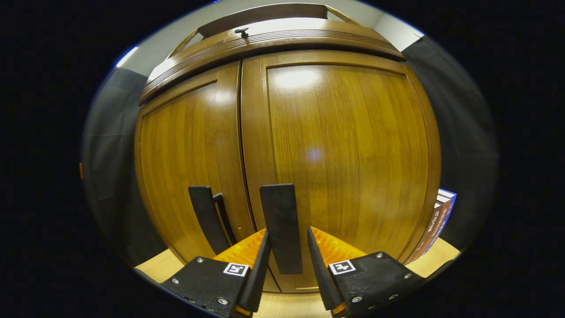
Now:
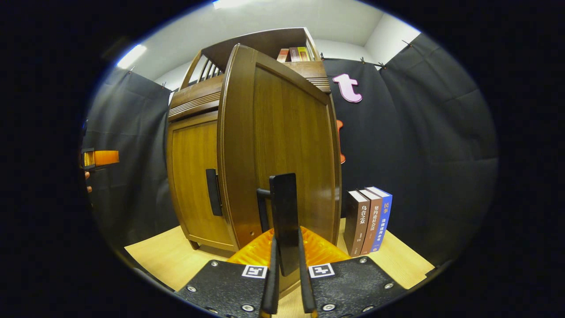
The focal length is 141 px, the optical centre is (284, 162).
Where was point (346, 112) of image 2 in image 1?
hidden
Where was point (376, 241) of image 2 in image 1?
[429, 246]
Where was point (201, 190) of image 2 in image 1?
[192, 220]
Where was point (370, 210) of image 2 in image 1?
[440, 215]
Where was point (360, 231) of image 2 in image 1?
[424, 239]
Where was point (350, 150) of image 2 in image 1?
hidden
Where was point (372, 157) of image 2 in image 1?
hidden
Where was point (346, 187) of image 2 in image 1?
hidden
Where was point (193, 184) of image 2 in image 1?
[178, 210]
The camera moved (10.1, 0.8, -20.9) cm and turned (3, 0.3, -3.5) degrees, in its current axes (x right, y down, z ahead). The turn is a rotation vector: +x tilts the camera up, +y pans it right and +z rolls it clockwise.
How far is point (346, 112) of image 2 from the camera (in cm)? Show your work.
In image 1: hidden, so can't triangulate
Depth: about 79.8 cm
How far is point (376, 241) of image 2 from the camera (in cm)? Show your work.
In image 1: (429, 246)
Lens distortion: too large to triangulate
Depth: about 35.3 cm
